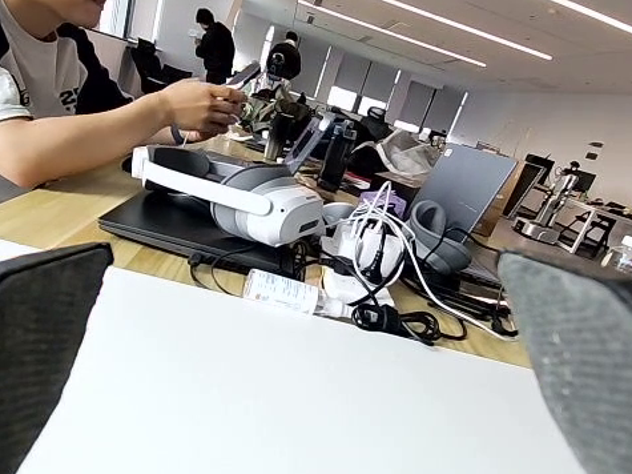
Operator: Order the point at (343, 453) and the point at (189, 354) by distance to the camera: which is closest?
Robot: The point at (343, 453) is nearer the lens.
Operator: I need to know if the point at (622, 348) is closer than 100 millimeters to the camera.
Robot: Yes
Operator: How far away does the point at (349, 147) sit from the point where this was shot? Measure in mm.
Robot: Depth: 1250 millimeters.
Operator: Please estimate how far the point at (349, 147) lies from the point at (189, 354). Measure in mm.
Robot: Close to 1004 millimeters.
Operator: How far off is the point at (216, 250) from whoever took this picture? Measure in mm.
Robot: 525 millimeters, roughly.
